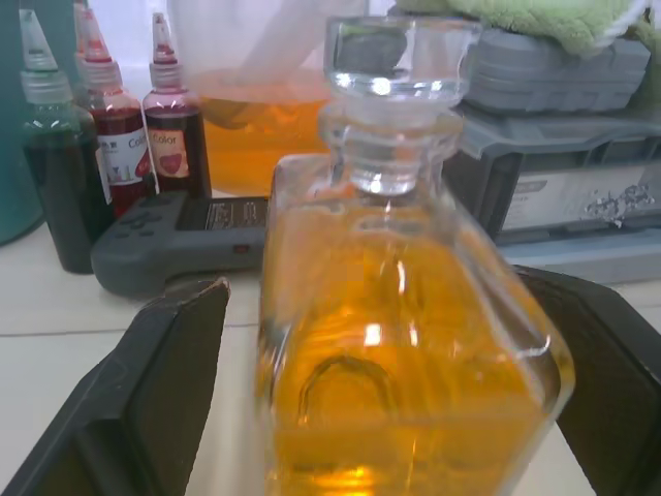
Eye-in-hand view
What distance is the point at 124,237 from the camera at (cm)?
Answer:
Approx. 22.5 cm
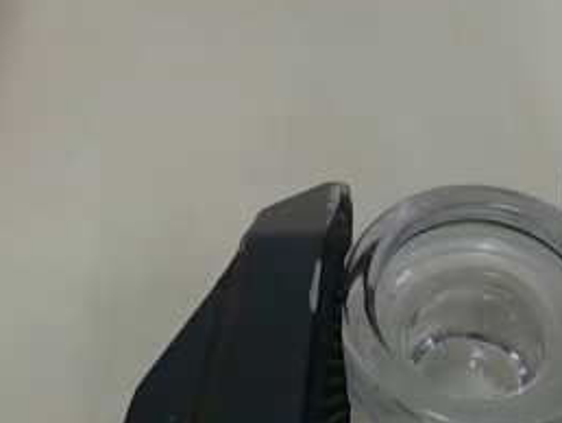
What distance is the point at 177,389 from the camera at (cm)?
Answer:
Approx. 6.8 cm
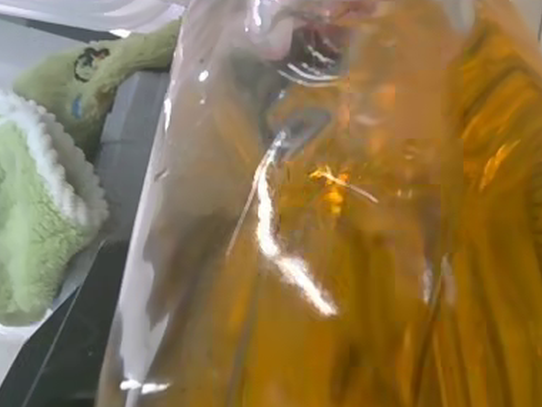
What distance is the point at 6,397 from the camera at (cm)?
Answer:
Approx. 6.7 cm
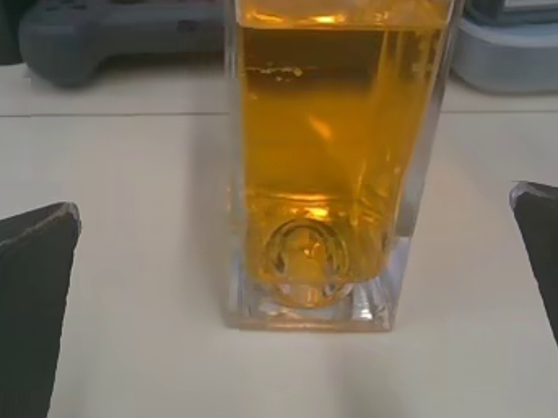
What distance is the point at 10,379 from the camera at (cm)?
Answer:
Approx. 7.3 cm
